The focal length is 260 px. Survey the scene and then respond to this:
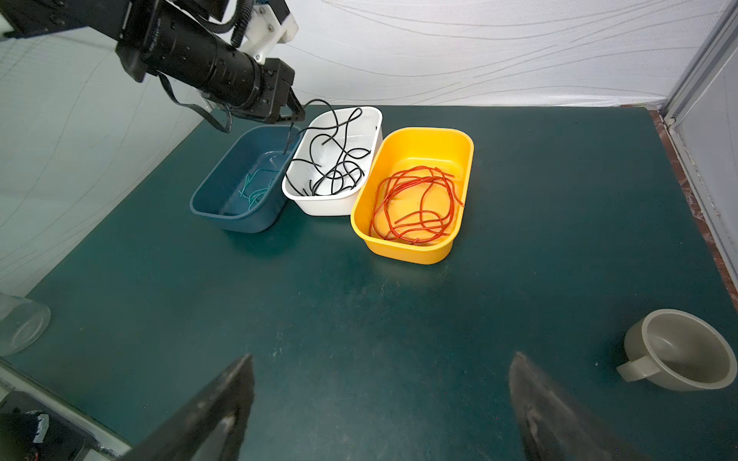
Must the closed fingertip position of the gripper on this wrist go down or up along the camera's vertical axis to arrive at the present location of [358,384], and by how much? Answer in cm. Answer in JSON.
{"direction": "down", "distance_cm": 14.1}

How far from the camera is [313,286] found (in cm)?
41.3

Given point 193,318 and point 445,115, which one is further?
point 445,115

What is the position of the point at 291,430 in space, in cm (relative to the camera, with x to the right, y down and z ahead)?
(-10.7, 23.4, 30.9)

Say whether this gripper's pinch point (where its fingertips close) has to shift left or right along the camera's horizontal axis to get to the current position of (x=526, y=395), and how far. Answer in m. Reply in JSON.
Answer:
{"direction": "right", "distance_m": 0.048}

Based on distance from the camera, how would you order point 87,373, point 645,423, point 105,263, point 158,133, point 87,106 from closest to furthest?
1. point 645,423
2. point 87,373
3. point 105,263
4. point 87,106
5. point 158,133

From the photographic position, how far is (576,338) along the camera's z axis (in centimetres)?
30.9

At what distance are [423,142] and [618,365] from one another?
40.5 cm

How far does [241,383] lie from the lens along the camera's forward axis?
0.280ft

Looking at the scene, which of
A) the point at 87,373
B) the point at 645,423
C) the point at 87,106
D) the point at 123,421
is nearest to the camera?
the point at 645,423

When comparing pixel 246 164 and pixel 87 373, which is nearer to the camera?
pixel 87 373

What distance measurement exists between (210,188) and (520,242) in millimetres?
578

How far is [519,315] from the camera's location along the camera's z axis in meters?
0.335

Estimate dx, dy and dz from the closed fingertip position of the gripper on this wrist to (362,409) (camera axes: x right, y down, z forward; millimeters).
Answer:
(-21, 159, 213)

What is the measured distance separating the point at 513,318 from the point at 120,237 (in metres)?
0.781

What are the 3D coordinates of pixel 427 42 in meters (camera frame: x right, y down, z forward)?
(0.100, -0.362, 0.554)

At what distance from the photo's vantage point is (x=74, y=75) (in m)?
0.567

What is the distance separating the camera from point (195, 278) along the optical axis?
0.464 meters

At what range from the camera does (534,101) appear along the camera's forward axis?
1.920 feet

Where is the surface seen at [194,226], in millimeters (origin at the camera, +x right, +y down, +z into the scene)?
(-394, 9, 544)

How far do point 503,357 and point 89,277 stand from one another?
29.86 inches

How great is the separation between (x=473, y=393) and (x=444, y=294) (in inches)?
4.48

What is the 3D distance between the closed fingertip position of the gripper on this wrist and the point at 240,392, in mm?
46

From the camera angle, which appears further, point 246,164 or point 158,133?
point 158,133

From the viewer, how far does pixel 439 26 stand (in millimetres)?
524

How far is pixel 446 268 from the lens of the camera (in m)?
0.389

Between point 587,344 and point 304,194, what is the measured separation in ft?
1.578
